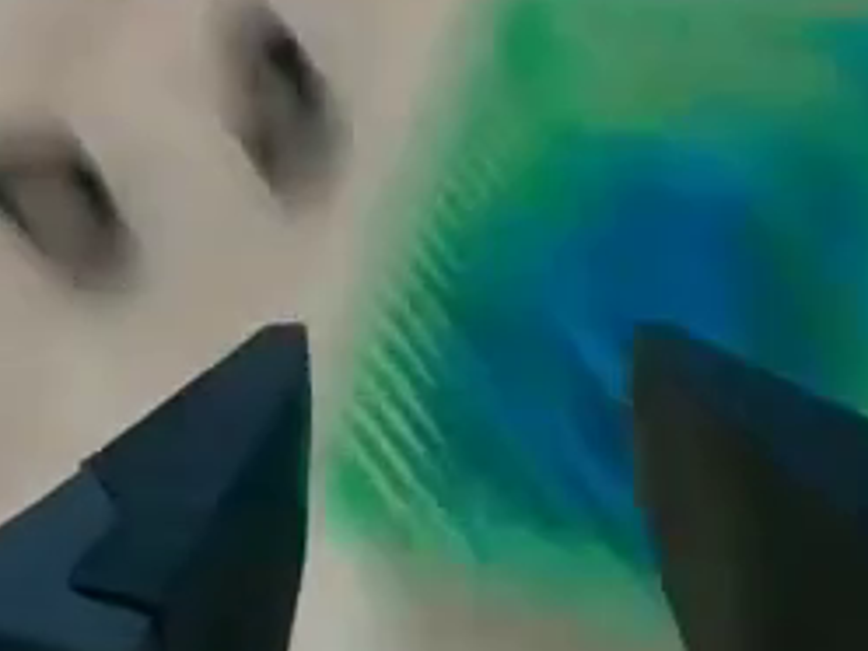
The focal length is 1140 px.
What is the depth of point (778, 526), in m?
0.075
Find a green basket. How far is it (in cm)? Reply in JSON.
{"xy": [715, 61], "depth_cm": 28.8}
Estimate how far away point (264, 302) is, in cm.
32.0
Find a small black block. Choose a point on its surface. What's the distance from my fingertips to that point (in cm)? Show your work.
Where the fingertips would meet: pixel (467, 395), depth ~ 11.0 cm
Small black block: pixel (29, 169), depth ~ 34.0 cm
Forward = object depth - fingertip depth = 34.0 - 11.0 = 23.0 cm
Right of the fingertips ~ -11.0 cm
Down from the fingertips ~ -2.7 cm
Straight-line distance = sqrt(forward**2 + right**2 + down**2) = sqrt(23.0**2 + (-11.0)**2 + (-2.7)**2) = 25.6 cm
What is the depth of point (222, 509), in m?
0.070
